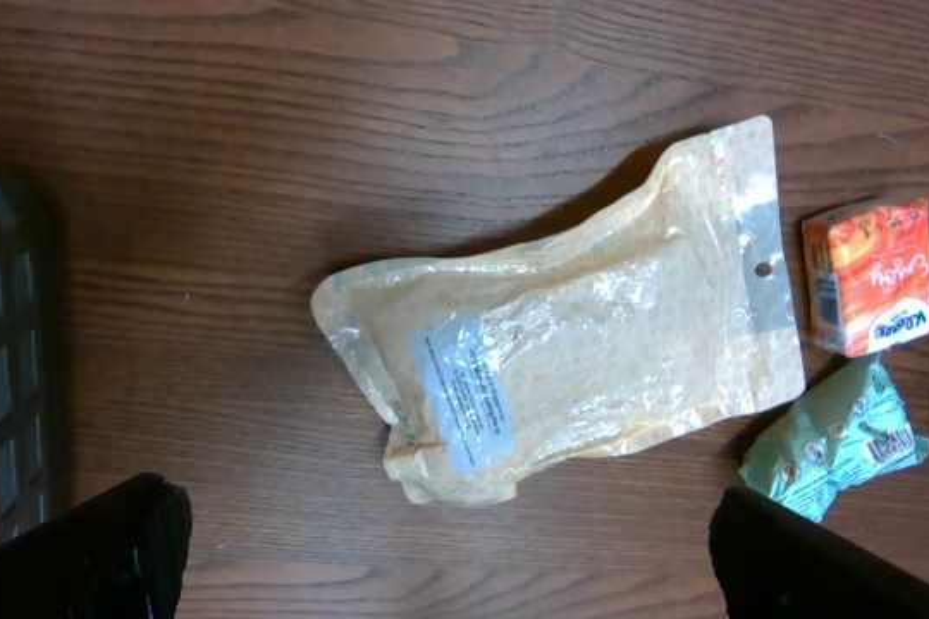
Prompt: what side of the gripper is the teal packet at pixel (x=842, y=439) on, horizontally speaking, in this image?
Response: right

Prompt: Ignoring horizontal offset, is the teal packet at pixel (x=842, y=439) down or up from the small orange packet at pixel (x=867, y=239) in the frame?
Response: down

Prompt: Relative to the small orange packet at pixel (x=867, y=239), is the gripper on the left side?
Response: yep

